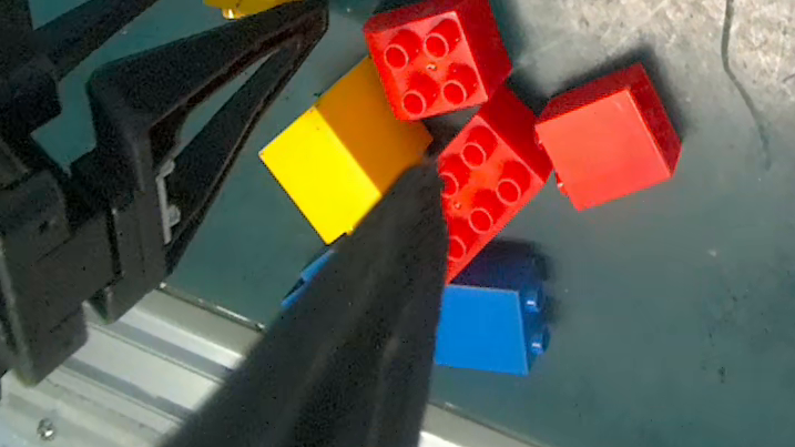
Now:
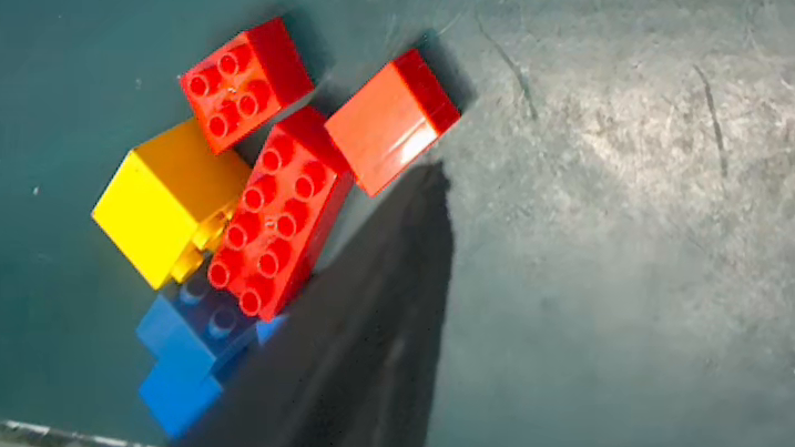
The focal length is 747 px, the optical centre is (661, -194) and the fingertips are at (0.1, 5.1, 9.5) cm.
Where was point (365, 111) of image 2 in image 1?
[582, 123]
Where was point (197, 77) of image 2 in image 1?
[393, 44]
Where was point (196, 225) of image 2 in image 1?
[377, 192]
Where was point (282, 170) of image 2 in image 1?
[482, 164]
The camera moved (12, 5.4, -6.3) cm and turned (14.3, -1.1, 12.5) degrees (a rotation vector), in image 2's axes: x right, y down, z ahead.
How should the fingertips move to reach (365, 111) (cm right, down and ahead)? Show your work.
In image 1: (582, 123)
Lens distortion: small
Corrected for the turn = (582, 123) rotated by (-14.3, 1.1, -12.5) degrees = (689, 383)
Disparity in x = 689 - 365 = 324 px
Pixels from centre = 689 - 661 = 28 px
Depth = (focal length · move right - pixels from centre · move ahead) / disparity = (747 · 12 - 28 · (-6.3)) / 324 = (8964 - (-176.4)) / 324 = 9140.4 / 324 = 28.2 cm
Right of the camera ≈ -11.2 cm
Down from the camera ≈ 10.8 cm
From the fingertips = (right, down, depth) - fingertips = (-11.2, 10.8, 28.2) - (0.1, 5.1, 9.5) = (-11.3, 5.7, 18.7) cm
Would the fingertips close on that exact spot? no
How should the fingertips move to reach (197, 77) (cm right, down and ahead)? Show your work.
In image 1: (393, 44)
Lens distortion: small
Corrected for the turn = (393, 44) rotated by (-14.3, 1.1, -12.5) degrees = (462, 330)
Disparity in x = 462 - 197 = 265 px
Pixels from centre = 462 - 661 = -199 px
Depth = (focal length · move right - pixels from centre · move ahead) / disparity = (747 · 12 - (-199) · (-6.3)) / 265 = (8964 - 1253.7) / 265 = 7710.3 / 265 = 29.1 cm
Right of the camera ≈ -18.1 cm
Down from the camera ≈ 9.9 cm
From the fingertips = (right, down, depth) - fingertips = (-18.1, 9.9, 29.1) - (0.1, 5.1, 9.5) = (-18.2, 4.8, 19.6) cm
Would the fingertips close on that exact spot? no
